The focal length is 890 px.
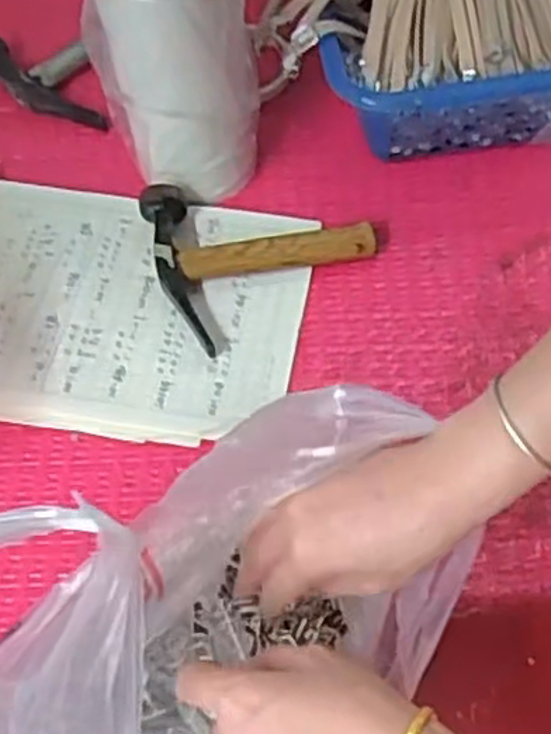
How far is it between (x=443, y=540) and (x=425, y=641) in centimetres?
5.8

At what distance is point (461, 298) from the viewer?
63.2cm

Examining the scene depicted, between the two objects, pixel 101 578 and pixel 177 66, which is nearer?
pixel 101 578

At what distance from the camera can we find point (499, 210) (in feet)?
2.21

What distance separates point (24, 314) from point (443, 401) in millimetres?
300

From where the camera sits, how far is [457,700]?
46.9 centimetres

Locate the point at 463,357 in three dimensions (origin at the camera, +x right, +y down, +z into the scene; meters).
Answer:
(0.131, -0.006, 0.605)

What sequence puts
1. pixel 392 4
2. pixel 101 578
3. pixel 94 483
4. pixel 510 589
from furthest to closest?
pixel 392 4, pixel 94 483, pixel 510 589, pixel 101 578

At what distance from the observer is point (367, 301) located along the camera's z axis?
0.64 metres

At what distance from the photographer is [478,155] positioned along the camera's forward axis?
2.285 feet

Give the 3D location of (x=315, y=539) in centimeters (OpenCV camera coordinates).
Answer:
(1.9, 7.7, 39.3)

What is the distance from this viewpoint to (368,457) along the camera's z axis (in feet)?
1.33

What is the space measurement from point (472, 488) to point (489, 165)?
0.40 metres

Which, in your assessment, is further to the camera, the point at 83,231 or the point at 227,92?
the point at 83,231

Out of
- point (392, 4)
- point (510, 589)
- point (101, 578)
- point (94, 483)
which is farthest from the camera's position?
point (392, 4)

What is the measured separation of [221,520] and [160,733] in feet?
0.41

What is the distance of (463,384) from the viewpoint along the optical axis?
59.6 centimetres

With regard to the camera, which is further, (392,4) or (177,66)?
(392,4)

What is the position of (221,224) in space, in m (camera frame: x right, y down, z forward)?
(-0.039, -0.108, 0.689)

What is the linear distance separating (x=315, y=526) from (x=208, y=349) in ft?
0.83

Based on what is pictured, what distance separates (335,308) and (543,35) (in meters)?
0.27

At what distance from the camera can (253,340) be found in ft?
2.07

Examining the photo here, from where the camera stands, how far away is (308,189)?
2.305ft
